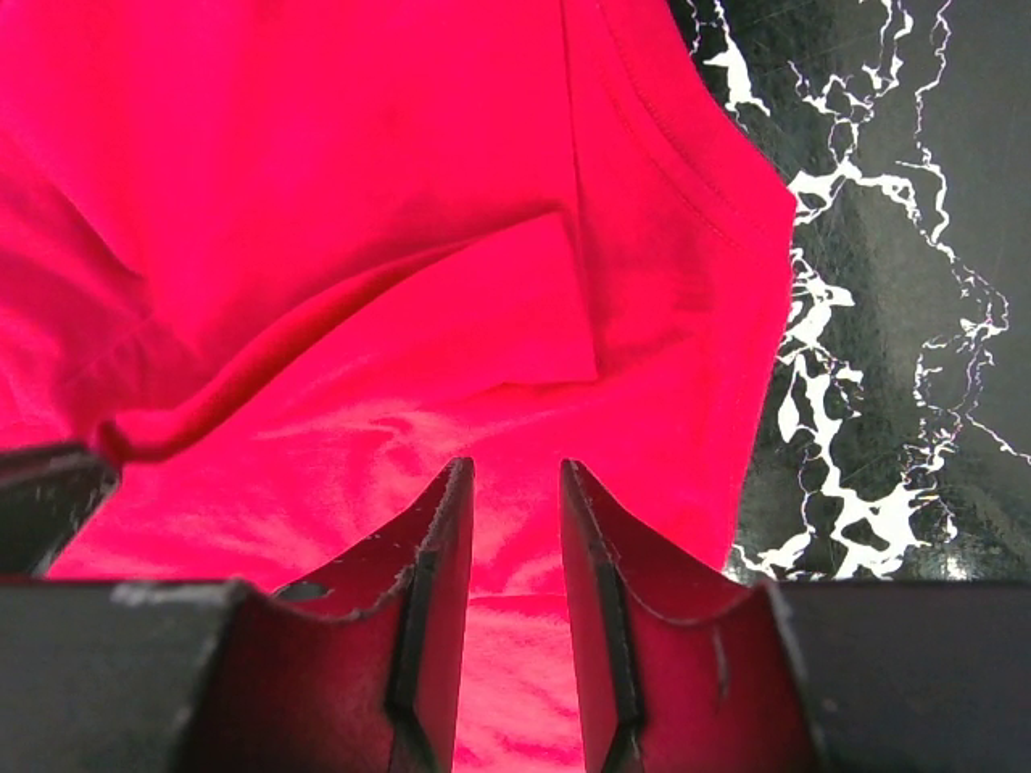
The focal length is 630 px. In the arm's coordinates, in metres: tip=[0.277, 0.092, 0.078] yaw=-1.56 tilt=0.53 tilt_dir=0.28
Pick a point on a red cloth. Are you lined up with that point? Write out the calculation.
Red cloth: pixel (334, 248)
Going straight down, the gripper lands at: (544, 391)
Error right in the picture: about -0.067 m
Error up in the picture: about 0.044 m
Picture right, in the arm's axes = (cos(yaw), sin(yaw)) = (cos(-1.56), sin(-1.56)) = (0.011, -1.000)
Picture up, in the arm's axes = (-sin(yaw), cos(yaw)) = (1.000, 0.011)
Move = error right * picture right + error up * picture up = -0.067 * (0.011, -1.000) + 0.044 * (1.000, 0.011) = (0.043, 0.067) m
New position = tip + move = (0.277, 0.092) + (0.043, 0.067) = (0.320, 0.159) m
Distance to move = sqrt(0.043^2 + 0.067^2) = 0.080 m
Lined up (within 0.02 m)? 0.080 >= 0.02, so no
